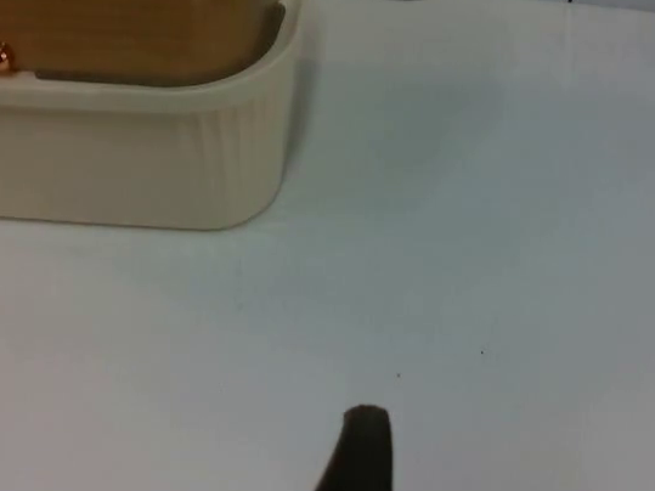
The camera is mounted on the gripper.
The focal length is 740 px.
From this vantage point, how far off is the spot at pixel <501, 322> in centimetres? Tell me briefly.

Estimated at 48.3 cm.

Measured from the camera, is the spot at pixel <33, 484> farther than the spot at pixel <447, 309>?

nope

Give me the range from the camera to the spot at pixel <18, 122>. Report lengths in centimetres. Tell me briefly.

Estimated at 44.6 cm.

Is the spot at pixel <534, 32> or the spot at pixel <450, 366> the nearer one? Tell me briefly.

Looks like the spot at pixel <450, 366>.

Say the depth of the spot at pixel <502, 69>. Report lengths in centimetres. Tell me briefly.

The camera is 66.3 cm from the spot at pixel <502, 69>.

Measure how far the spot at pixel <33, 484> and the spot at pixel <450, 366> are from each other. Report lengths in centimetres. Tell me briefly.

Close to 25.0 cm.

